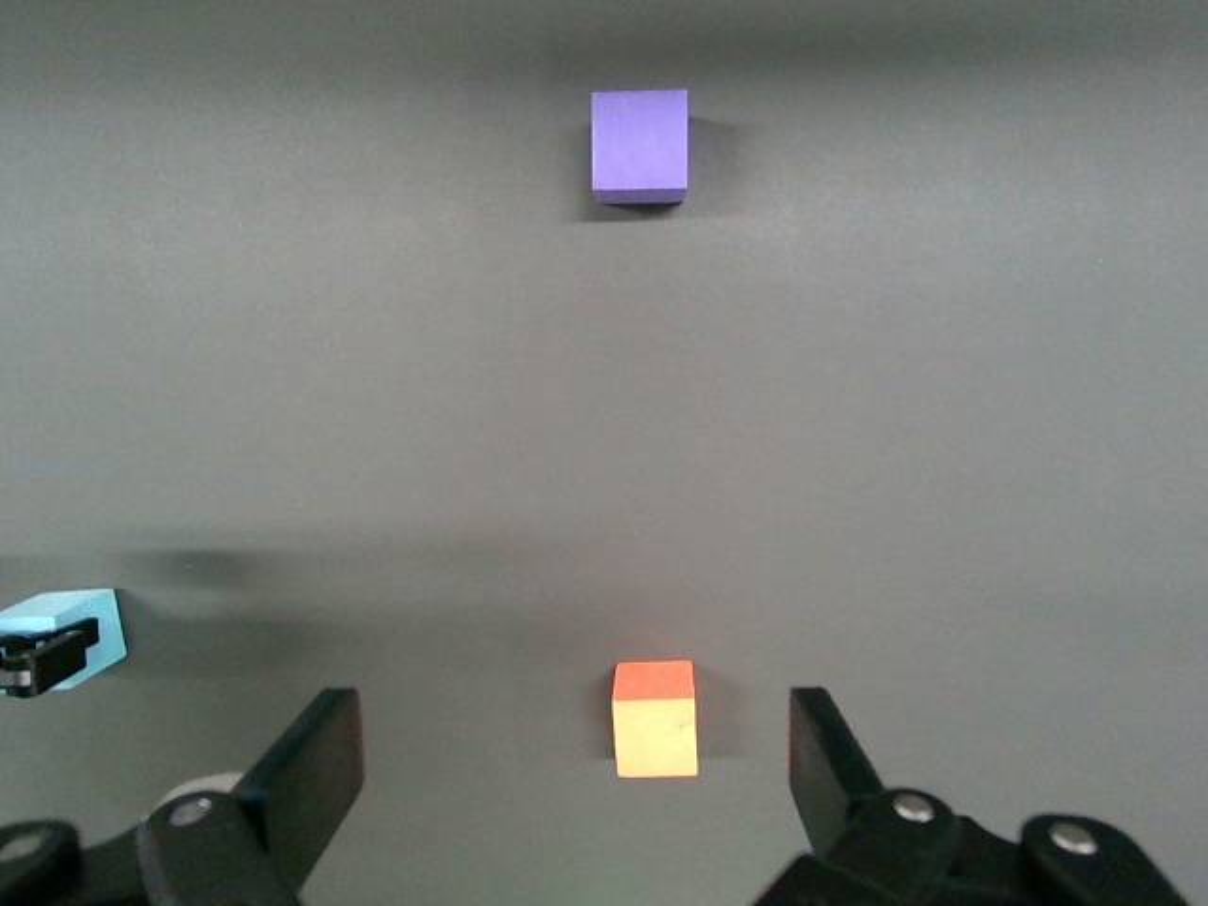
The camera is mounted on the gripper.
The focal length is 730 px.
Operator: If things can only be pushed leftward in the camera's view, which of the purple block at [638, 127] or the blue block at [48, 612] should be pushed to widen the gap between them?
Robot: The blue block
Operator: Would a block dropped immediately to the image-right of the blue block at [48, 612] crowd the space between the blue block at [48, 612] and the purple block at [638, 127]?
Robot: Yes
